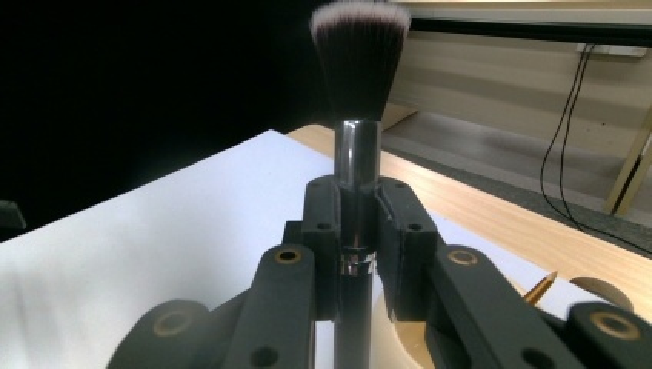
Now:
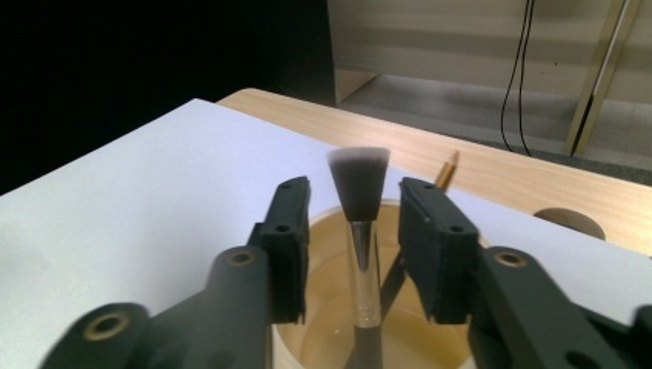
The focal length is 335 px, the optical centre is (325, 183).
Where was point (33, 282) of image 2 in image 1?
[156, 275]
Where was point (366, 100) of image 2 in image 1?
[407, 133]
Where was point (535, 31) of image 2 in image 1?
[585, 91]
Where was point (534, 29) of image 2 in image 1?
[584, 89]
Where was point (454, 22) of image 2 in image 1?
[504, 72]
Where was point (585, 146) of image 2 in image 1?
[627, 207]
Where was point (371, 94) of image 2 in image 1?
[411, 128]
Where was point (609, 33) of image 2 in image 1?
out of view
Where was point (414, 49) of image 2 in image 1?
[461, 93]
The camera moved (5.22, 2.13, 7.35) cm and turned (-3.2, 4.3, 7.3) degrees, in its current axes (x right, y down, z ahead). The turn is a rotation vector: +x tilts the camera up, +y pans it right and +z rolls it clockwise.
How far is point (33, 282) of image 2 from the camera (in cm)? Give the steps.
Same point in image 1: (156, 275)
Lens distortion: small
With the camera's turn undone = (156, 275) rotated by (3.2, -4.3, -7.3) degrees = (139, 281)
Disparity in x = 139 − 33 = 106 px
Pixels from centre = 139 − 325 = -186 px
Depth = (focal length × move right − pixels from centre × move ahead) / disparity = (335 × 5.22 − (-186) × 7.35) / 106 = (1748.7 − (-1367.1)) / 106 = 3115.8 / 106 = 29.4 cm
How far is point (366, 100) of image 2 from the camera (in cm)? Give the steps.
Same point in image 1: (407, 133)
Lens distortion: small
With the camera's turn undone = (407, 133) rotated by (3.2, -4.3, -7.3) degrees = (373, 106)
Disparity in x = 373 − 366 = 7 px, too small to triangulate
Depth ≈ 199.6 cm
